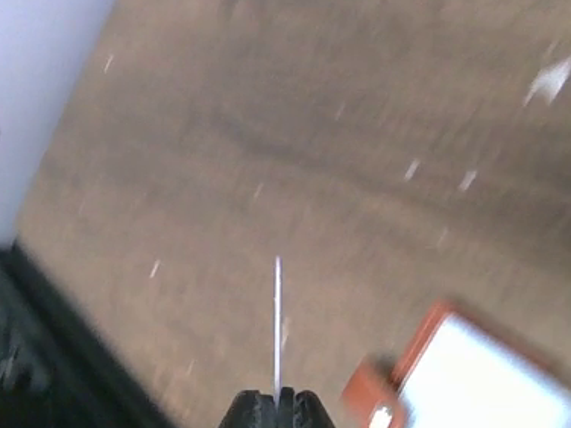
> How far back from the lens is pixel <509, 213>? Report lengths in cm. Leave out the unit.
26.7
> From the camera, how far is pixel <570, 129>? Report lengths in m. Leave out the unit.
0.260
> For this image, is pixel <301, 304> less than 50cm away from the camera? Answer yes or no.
Yes.
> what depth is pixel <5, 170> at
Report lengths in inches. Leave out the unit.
26.2
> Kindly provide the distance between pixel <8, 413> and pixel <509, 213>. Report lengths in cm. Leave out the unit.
35.9
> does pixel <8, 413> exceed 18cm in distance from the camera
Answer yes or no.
Yes.
